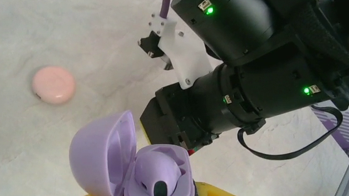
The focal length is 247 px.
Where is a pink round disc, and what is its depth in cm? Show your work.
Pixel: (53, 85)
Opposite edges: (32, 82), (75, 88)
Size in the image = √((75 - 32)² + (88 - 82)²) = 43 px
Physical size ≈ 4.9 cm
Depth = focal length × physical size / size in the image = 247 × 4.9 / 43 = 28.1 cm
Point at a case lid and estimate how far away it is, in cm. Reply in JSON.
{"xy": [103, 154], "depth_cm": 6.4}
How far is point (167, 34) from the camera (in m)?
0.233
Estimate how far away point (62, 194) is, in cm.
26.1
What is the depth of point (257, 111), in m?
0.189
